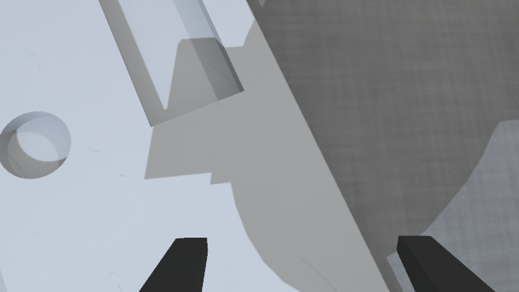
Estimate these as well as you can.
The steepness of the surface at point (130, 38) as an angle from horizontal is 0°.
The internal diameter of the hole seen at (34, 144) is 2 cm.
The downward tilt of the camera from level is 75°.
